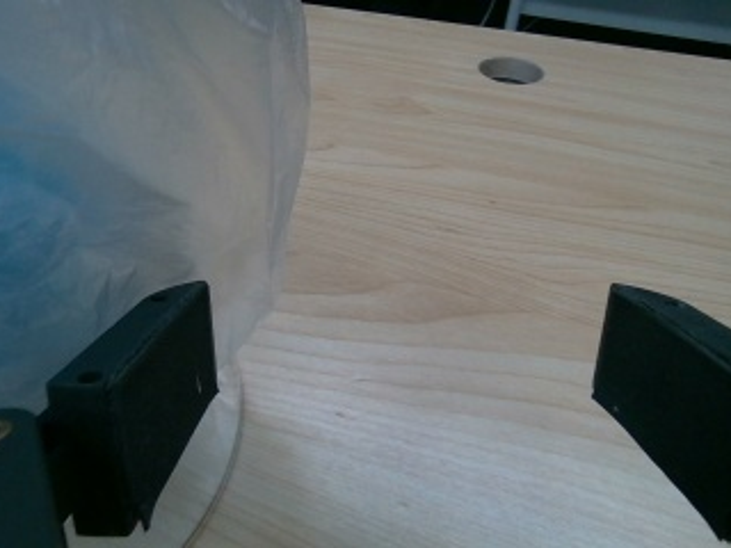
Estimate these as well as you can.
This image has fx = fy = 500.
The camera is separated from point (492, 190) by 272 millimetres.
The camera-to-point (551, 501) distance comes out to 158 millimetres.
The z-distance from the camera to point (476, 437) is 172 millimetres.
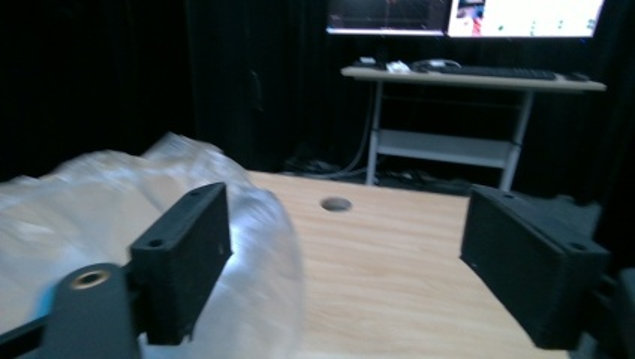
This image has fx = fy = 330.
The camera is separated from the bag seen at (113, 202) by 205 millimetres.
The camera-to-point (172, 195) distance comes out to 210 millimetres.
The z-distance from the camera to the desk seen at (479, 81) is 1320 millimetres.
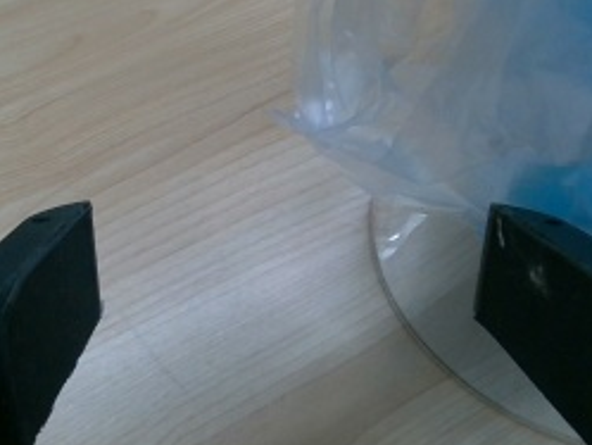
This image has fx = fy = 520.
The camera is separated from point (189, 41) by 259 millimetres.
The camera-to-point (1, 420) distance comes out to 66 millimetres.
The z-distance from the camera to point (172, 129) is 225 millimetres.
